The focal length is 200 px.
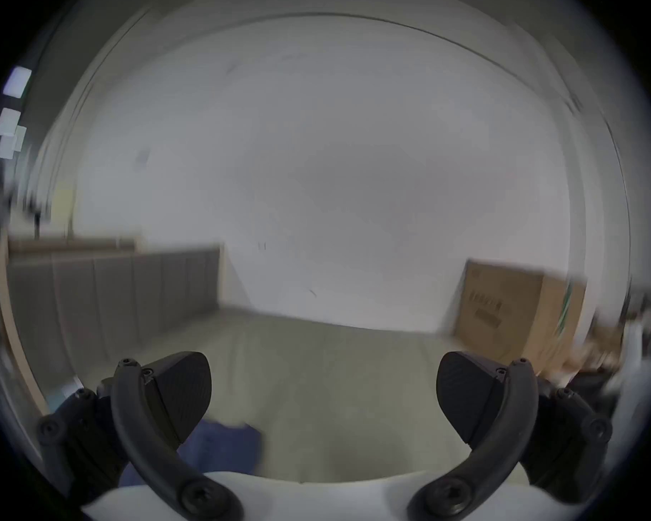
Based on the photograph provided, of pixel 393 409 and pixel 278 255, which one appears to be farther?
pixel 278 255

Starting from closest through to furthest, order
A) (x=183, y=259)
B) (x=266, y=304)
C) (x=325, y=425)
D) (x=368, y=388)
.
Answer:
(x=325, y=425) < (x=368, y=388) < (x=183, y=259) < (x=266, y=304)

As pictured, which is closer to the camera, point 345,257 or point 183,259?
point 183,259

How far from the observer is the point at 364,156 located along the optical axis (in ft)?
3.53

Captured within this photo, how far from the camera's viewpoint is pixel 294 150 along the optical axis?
109.8cm

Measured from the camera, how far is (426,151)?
1.04 meters

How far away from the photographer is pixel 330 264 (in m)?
1.14

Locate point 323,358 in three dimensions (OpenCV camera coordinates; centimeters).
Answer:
(-0.8, 40.1, 77.1)

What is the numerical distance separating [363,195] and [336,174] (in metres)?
0.20

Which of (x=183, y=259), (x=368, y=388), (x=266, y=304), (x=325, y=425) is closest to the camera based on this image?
(x=325, y=425)

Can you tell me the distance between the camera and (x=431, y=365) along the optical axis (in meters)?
0.69

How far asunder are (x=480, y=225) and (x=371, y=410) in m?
1.22

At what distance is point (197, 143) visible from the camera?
1122 mm

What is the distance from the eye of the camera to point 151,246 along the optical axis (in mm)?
1195

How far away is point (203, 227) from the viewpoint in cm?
116.8

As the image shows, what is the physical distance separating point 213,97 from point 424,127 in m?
1.56

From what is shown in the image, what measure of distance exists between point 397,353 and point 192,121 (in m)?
2.03

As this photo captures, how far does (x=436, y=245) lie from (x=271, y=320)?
3.539ft

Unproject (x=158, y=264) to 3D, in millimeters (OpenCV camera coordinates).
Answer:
(-678, 18, 647)

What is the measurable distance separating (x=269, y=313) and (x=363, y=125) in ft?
4.24

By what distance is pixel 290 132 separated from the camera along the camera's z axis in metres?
1.09

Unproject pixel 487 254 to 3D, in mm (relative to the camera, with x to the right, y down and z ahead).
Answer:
(1055, -37, 1056)

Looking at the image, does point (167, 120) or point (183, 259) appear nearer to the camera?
point (183, 259)
